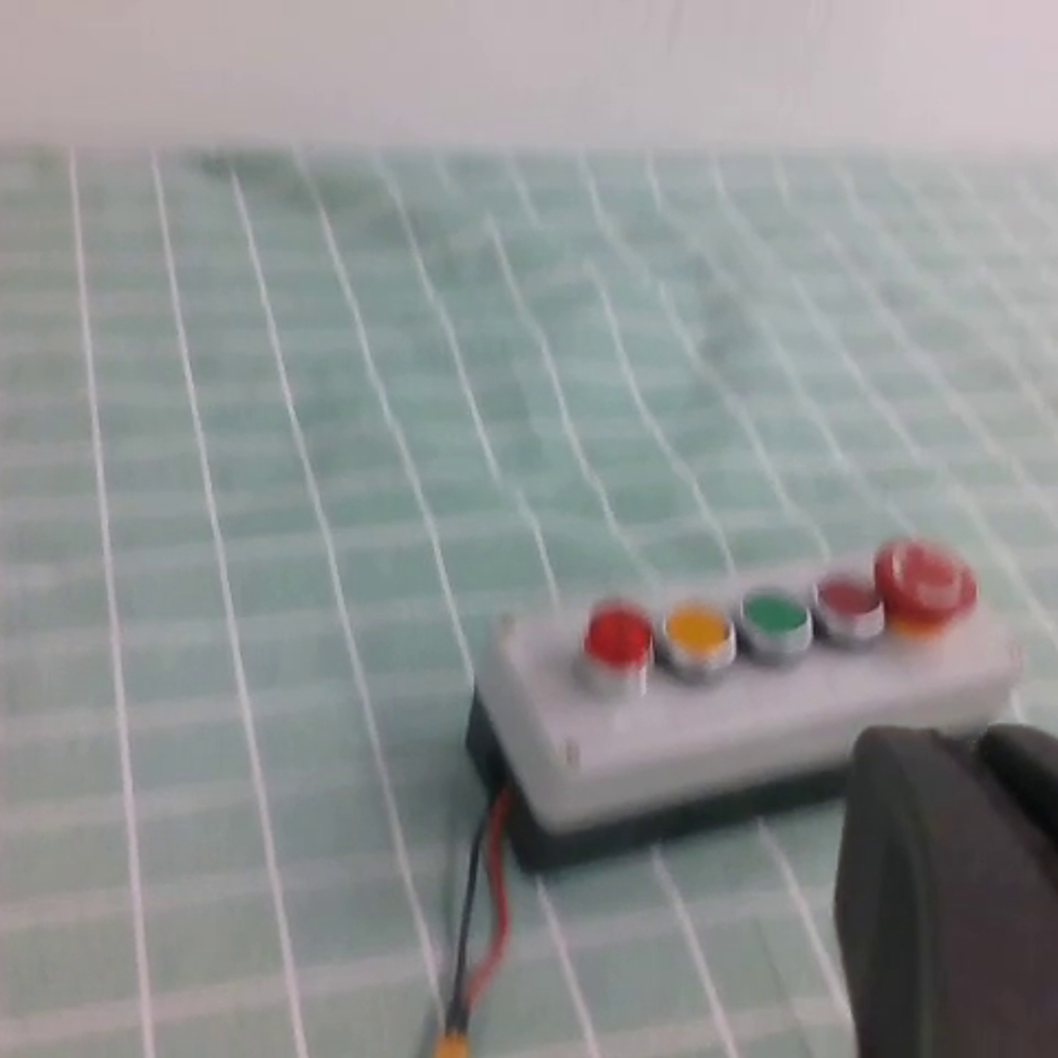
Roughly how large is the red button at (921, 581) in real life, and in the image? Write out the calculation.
Actual size ≈ 3.8 cm
Edges: (876, 581), (975, 581)
Apparent size = 975 - 876 = 99 px
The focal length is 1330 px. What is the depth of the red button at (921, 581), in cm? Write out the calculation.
Depth = focal length × actual size / apparent size = 1330 × 3.8 / 99 = 51.1 cm
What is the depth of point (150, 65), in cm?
76.8
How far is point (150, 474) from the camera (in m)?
0.619
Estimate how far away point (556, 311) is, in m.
0.748
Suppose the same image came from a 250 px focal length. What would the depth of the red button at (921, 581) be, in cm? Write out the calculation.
Depth = focal length × actual size / apparent size = 250 × 3.8 / 99 = 9.6 cm
